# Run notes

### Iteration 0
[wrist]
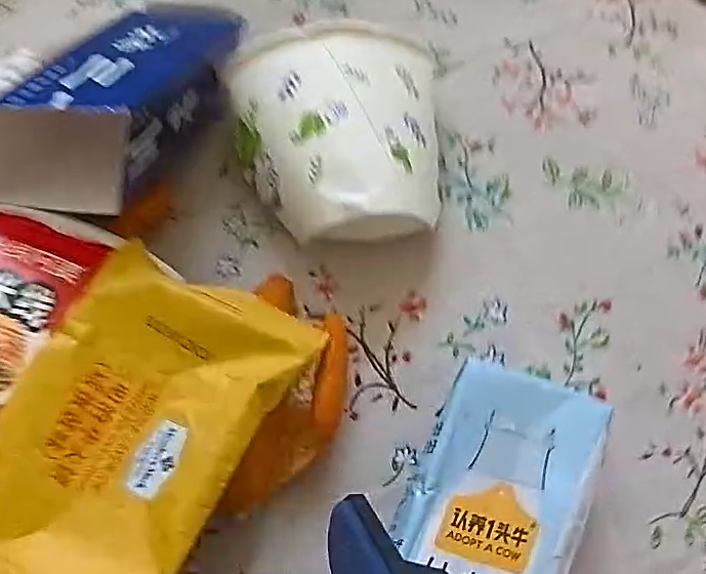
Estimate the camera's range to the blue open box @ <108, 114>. 17.7 centimeters

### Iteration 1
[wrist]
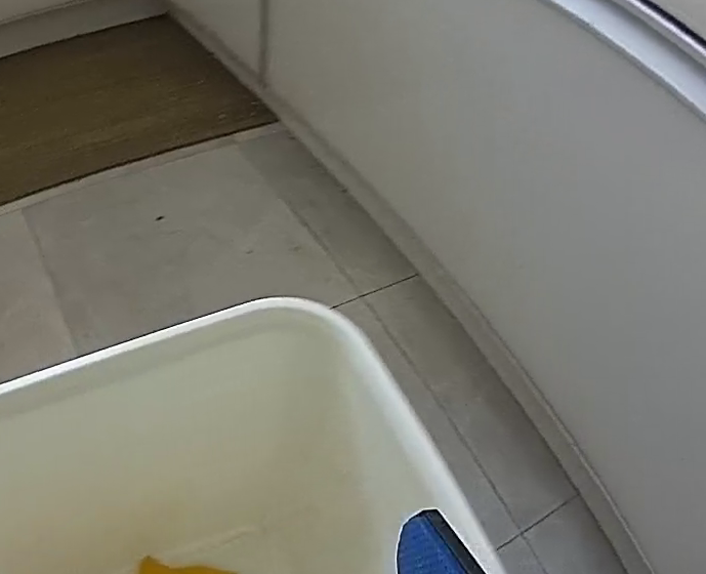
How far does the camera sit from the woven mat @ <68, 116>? 81.0 centimeters
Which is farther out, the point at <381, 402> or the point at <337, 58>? The point at <337, 58>
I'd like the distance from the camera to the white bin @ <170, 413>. 31.1 centimeters

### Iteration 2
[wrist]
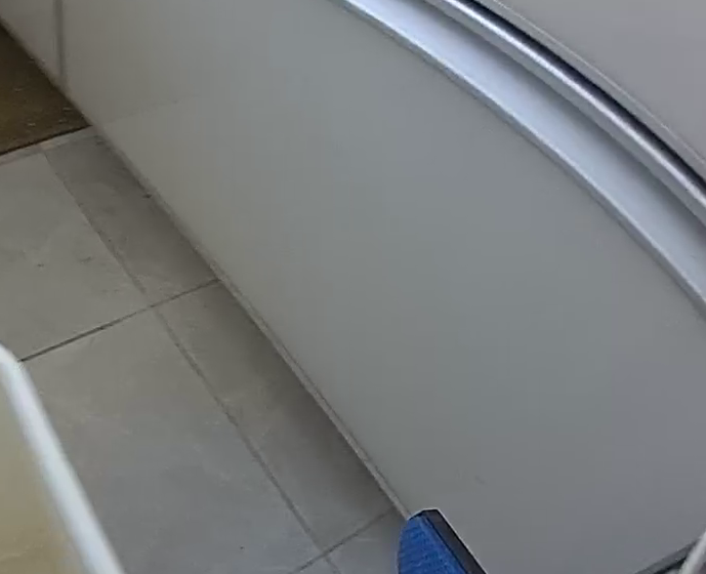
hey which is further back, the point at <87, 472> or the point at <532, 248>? The point at <87, 472>
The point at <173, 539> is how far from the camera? 46.4 centimeters
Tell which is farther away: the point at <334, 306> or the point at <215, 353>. The point at <215, 353>
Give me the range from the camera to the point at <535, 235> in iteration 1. 47.8 centimeters

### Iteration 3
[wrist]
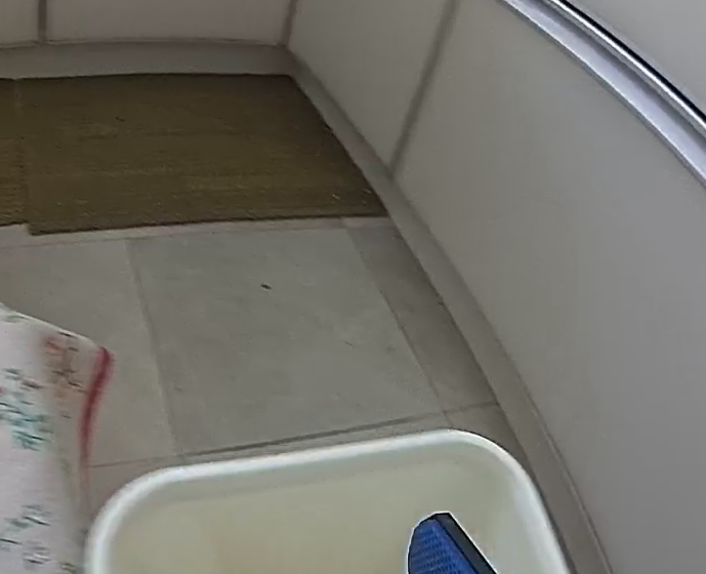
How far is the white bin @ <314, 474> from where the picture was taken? 28.5 centimeters
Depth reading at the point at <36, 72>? 87.9 centimeters
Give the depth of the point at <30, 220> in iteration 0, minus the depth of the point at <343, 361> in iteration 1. -10.9 centimeters
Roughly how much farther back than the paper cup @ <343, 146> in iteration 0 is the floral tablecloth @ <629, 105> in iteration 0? 5.1 centimeters

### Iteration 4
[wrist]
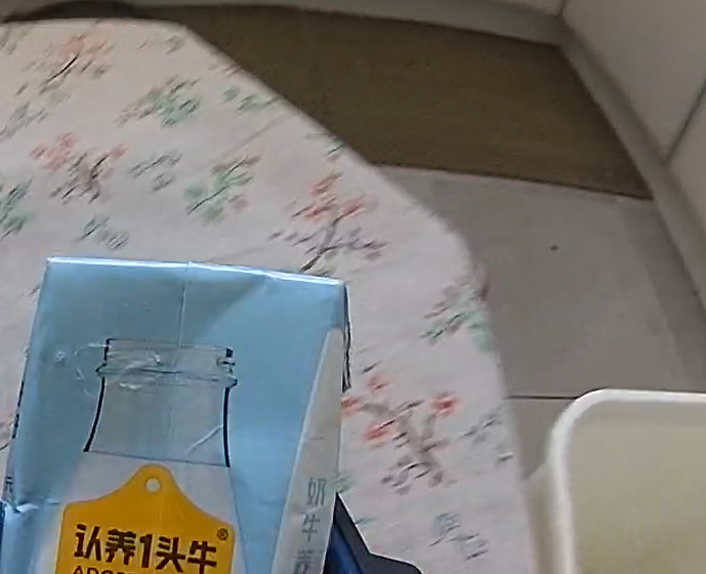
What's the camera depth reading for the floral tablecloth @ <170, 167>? 33.0 centimeters
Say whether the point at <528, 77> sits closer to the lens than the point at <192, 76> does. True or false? False
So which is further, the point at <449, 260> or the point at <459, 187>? The point at <459, 187>
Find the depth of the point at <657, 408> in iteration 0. 20.7 centimeters

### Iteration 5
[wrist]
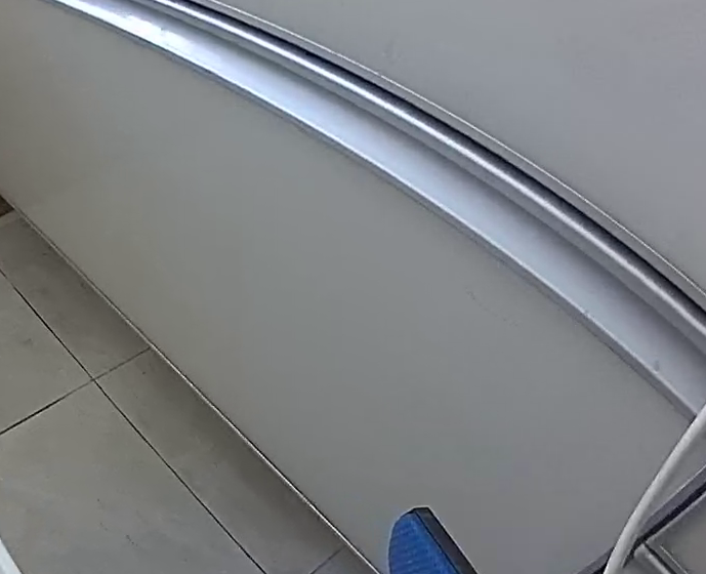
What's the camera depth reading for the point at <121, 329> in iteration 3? 61.7 centimeters
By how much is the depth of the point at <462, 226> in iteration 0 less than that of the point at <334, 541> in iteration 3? 8.9 centimeters
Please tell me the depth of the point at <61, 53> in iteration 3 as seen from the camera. 87.4 centimeters
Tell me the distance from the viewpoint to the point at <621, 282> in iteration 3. 50.3 centimeters
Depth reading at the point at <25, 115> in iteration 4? 33.6 centimeters
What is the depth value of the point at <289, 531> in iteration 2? 50.0 centimeters
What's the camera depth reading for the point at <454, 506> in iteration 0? 16.6 centimeters
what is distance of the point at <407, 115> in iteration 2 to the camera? 32.0 centimeters
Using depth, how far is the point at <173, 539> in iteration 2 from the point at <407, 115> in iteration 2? 36.4 centimeters
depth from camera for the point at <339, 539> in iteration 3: 32.8 centimeters
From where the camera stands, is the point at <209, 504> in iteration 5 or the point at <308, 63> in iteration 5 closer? The point at <308, 63> in iteration 5
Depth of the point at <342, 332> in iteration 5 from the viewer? 36.3 centimeters
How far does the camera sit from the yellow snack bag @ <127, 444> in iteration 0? 16.7 centimeters
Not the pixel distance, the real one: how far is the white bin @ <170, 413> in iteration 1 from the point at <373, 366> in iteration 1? 10.7 centimeters
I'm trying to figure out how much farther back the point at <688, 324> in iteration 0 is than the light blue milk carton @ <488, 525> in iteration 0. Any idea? 5.7 centimeters
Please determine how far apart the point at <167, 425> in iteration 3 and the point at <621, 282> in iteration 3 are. 42.7 centimeters
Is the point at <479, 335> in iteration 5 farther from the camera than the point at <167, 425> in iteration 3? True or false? False
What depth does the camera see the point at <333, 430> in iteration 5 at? 40.9 centimeters
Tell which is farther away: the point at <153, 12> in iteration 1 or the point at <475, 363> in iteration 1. The point at <153, 12> in iteration 1
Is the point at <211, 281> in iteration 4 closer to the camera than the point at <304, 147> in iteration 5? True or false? True
